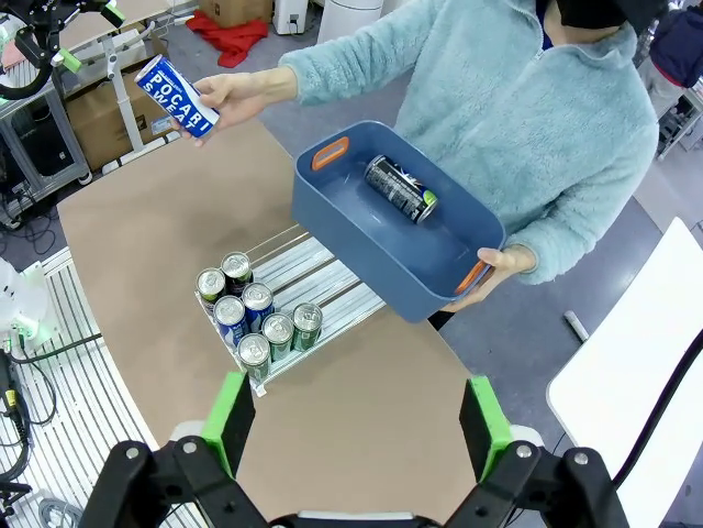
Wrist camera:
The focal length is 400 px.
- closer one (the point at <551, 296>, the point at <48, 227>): the point at <48, 227>
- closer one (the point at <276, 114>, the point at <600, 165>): the point at <600, 165>
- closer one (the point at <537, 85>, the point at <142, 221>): the point at <537, 85>
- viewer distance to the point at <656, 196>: 8.4 feet
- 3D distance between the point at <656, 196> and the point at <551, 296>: 5.7 feet
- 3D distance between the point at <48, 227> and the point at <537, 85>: 7.1 feet
